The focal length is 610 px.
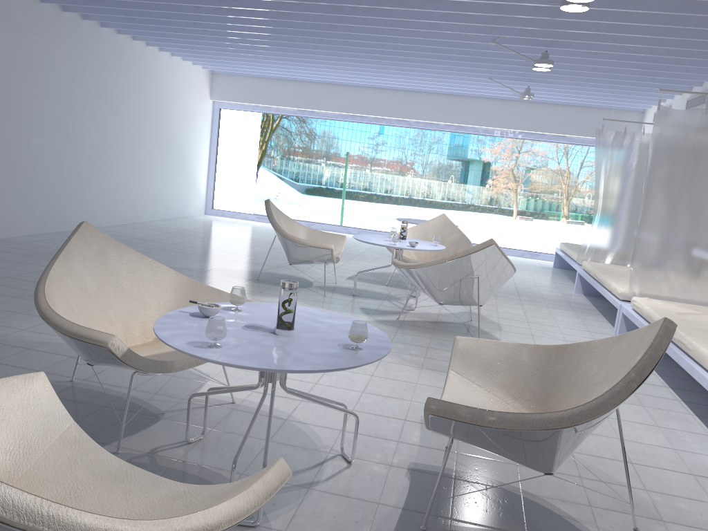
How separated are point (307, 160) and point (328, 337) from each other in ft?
34.0

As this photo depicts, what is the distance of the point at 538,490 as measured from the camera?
7.67 ft

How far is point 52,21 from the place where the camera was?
6622 mm

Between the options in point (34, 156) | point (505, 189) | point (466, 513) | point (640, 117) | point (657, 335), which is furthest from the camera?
point (505, 189)

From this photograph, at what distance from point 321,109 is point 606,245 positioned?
5.29 m

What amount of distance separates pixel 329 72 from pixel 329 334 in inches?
296

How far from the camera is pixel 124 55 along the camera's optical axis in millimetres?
7976

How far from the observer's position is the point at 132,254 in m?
2.86

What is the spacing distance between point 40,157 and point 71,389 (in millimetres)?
4853

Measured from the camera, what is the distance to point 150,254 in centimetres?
642

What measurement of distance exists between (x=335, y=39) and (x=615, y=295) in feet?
12.6

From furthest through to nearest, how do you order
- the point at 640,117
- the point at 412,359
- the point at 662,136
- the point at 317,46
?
the point at 640,117
the point at 317,46
the point at 662,136
the point at 412,359

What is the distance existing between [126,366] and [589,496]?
1.80m

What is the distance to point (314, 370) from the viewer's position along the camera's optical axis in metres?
1.79

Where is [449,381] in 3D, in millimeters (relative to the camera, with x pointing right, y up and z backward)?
(384, -464, -2456)

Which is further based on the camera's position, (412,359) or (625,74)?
(625,74)

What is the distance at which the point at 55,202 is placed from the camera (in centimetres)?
709

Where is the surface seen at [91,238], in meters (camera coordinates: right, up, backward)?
(-1.17, 0.12, -2.73)

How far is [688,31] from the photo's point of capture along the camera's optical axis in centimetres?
494

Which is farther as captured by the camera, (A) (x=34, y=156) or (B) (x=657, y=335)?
(A) (x=34, y=156)

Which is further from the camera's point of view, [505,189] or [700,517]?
[505,189]

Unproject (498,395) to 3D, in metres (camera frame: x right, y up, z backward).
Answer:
(0.57, -0.51, -2.42)

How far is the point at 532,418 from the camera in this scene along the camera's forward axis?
176cm
